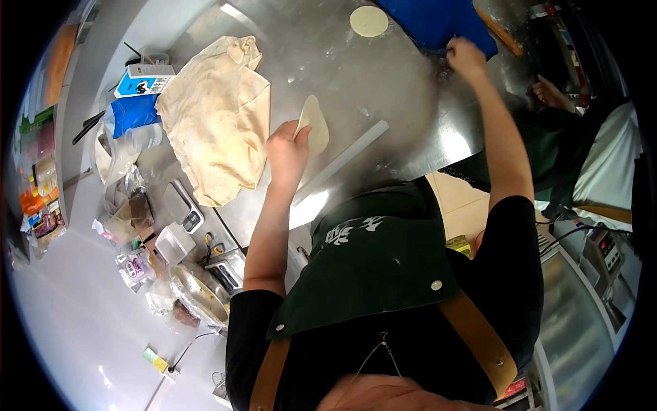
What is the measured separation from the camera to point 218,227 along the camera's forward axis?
0.68m

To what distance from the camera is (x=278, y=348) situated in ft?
0.65

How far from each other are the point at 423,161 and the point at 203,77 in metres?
0.65

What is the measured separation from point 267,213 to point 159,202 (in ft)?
2.40

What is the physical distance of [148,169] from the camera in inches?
26.00

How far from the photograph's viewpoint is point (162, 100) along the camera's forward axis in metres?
0.50

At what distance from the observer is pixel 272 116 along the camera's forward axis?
0.50 metres

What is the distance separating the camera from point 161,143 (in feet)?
1.92

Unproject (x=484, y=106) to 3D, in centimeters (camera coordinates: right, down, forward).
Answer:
(27.9, -17.9, 26.1)

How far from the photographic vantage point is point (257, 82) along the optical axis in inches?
17.99

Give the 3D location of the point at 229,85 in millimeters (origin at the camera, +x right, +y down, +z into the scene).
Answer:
(-274, -344, 475)

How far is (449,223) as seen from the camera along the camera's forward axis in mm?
1363

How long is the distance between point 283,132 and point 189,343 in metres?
1.19

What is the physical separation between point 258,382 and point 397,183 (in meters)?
0.50

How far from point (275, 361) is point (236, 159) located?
52.1 centimetres

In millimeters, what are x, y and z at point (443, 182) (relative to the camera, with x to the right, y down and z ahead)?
(772, -165, 1230)

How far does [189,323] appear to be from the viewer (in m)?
0.82

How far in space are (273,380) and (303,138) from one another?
1.180ft
